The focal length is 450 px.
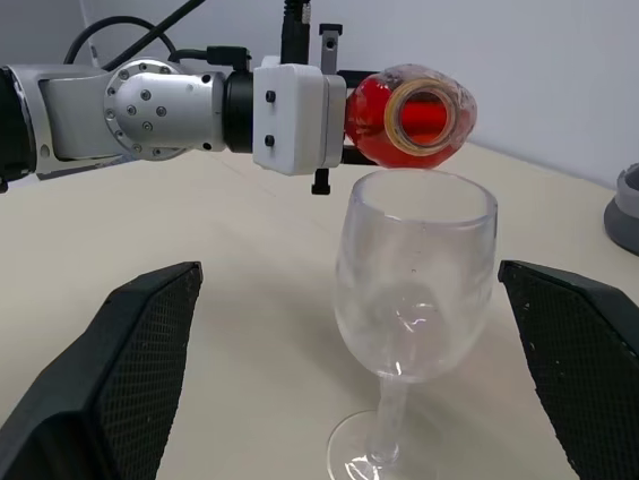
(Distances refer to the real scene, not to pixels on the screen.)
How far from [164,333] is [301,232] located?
1.394 feet

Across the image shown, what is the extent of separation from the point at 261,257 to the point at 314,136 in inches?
10.54

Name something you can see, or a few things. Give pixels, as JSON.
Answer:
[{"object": "wine glass", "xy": [412, 280]}]

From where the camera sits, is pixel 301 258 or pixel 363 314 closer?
pixel 363 314

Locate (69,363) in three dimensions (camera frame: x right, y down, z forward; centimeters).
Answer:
(-3.4, 1.7, 6.0)

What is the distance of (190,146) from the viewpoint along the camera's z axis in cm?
25.9

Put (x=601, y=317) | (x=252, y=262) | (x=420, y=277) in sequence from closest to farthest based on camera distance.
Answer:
(x=601, y=317)
(x=420, y=277)
(x=252, y=262)

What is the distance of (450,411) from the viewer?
0.997 feet

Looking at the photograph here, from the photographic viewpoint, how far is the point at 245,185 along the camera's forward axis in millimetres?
609

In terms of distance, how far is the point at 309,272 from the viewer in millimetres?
438

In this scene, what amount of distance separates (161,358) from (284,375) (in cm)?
26.5

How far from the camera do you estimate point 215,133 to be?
252mm

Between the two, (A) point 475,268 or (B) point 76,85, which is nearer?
(A) point 475,268

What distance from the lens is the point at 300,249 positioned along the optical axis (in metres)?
0.47

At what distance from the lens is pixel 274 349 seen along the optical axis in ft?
1.15

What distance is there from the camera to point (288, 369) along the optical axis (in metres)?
0.33

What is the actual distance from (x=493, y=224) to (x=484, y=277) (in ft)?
0.07

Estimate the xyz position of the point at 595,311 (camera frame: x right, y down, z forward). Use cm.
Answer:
(4.4, 1.2, 7.2)
